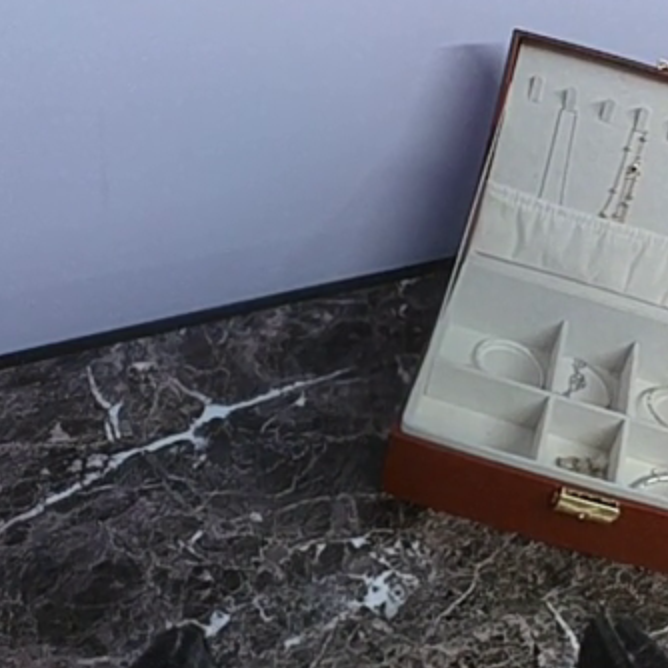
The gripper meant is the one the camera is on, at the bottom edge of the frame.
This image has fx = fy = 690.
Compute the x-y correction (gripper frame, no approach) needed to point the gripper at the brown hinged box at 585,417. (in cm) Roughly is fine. 13 centimetres to the right, 16 centimetres down.
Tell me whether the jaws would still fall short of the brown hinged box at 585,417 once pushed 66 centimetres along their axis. No.
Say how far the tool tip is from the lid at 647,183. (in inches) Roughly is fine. ~17 inches.
